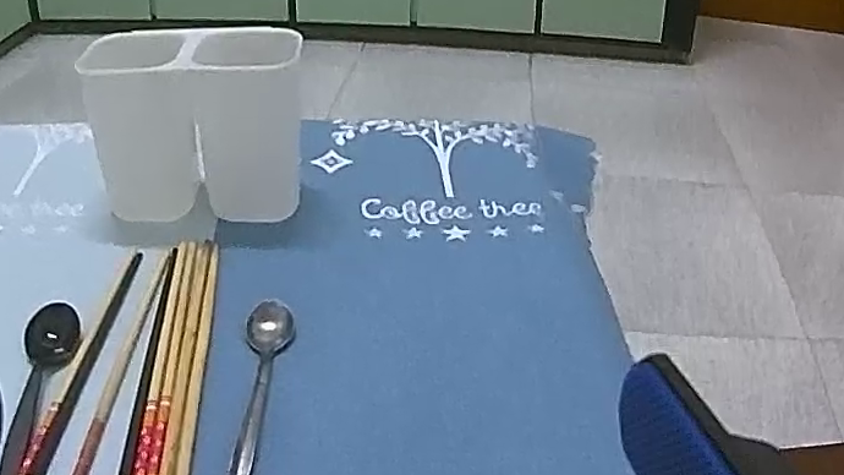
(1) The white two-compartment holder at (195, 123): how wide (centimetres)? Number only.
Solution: 14.8
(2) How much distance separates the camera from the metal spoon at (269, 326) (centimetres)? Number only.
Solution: 43.2
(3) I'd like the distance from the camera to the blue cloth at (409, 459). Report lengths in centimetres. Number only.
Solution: 35.0
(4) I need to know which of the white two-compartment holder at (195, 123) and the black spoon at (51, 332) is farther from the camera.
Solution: white two-compartment holder
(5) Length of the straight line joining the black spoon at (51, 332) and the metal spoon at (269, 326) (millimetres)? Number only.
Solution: 132
